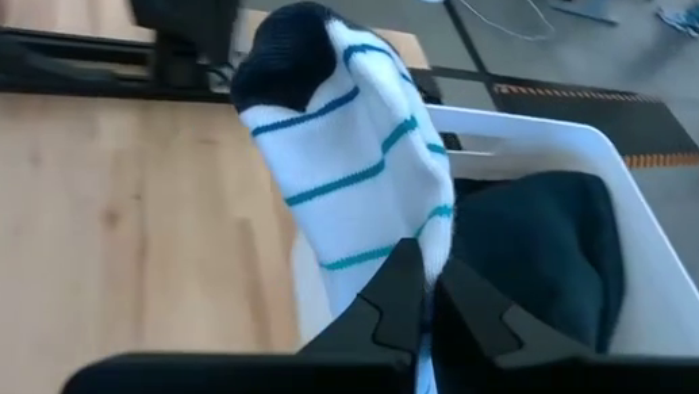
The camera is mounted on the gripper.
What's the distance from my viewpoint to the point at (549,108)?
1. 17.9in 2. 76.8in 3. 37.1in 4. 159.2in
2

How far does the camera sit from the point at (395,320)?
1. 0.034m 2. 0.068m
2

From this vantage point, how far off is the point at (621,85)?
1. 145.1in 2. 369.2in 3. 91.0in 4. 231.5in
3

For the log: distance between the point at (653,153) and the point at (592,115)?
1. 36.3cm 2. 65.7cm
1

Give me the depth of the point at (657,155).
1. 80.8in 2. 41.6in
1

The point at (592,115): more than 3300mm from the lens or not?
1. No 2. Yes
1

